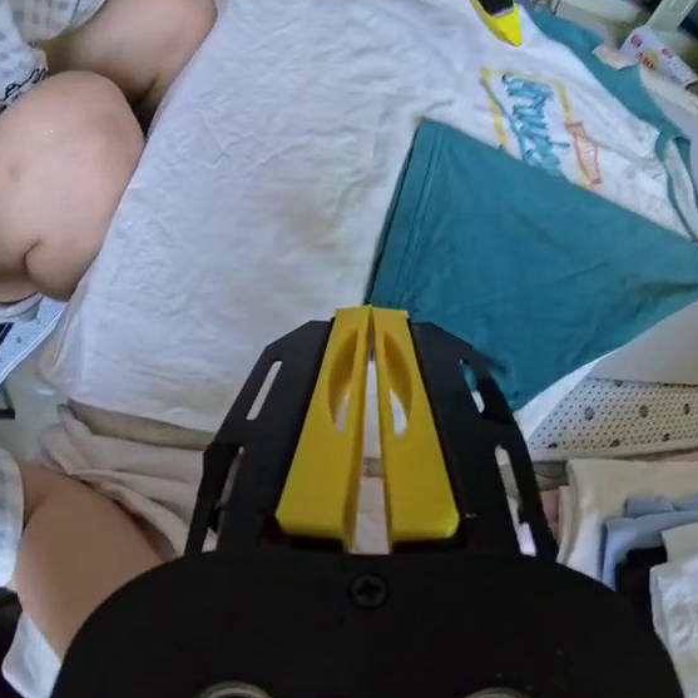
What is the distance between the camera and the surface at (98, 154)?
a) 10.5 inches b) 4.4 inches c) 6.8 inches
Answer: a
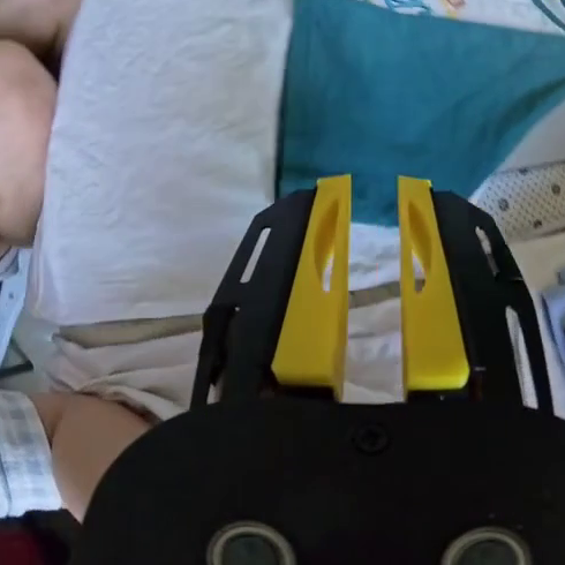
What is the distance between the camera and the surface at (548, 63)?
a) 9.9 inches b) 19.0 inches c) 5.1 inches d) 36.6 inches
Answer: a
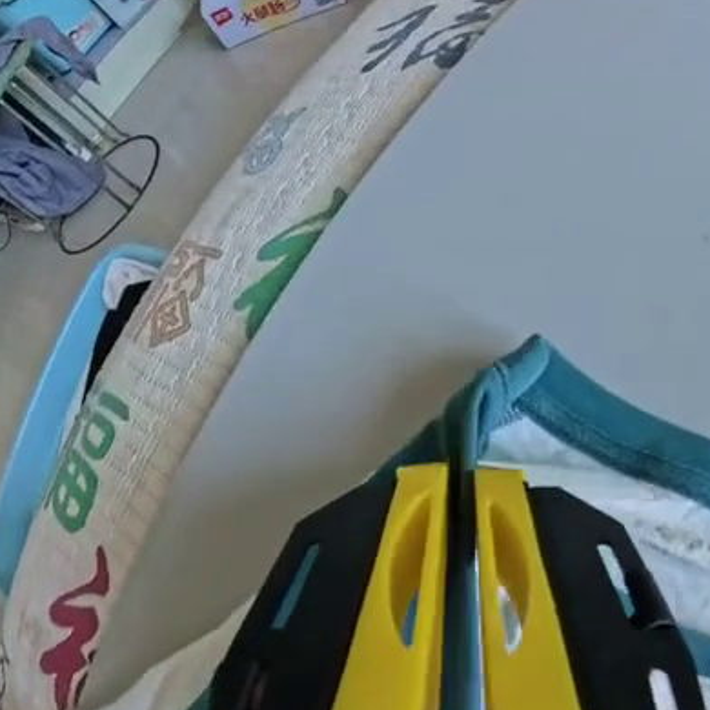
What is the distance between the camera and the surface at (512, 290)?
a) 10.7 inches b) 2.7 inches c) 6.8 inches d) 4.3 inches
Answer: a
